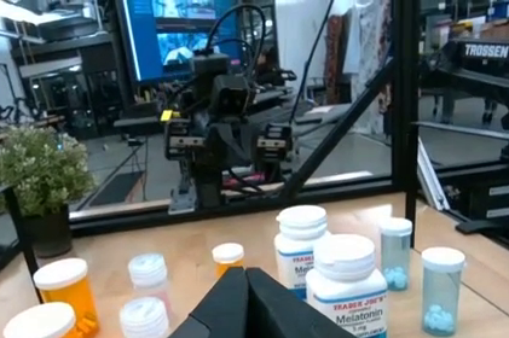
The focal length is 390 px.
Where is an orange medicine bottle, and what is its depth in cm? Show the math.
Location: (39, 332)
Edge pixels: (4, 333), (76, 333)
Apparent size = 76 − 4 = 72 px
Physical size ≈ 4.5 cm
Distance from the camera = focal length × physical size ÷ apparent size = 390 × 4.5 ÷ 72 = 24.4 cm
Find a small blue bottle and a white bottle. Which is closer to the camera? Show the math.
Small blue bottle: at (397, 227), depth ≈ 33.2 cm
White bottle: at (345, 279), depth ≈ 25.2 cm
Depths: 25.2 < 33.2
Answer: white bottle
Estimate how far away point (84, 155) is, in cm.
66.3
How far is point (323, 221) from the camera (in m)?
0.327
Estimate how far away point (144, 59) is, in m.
1.379
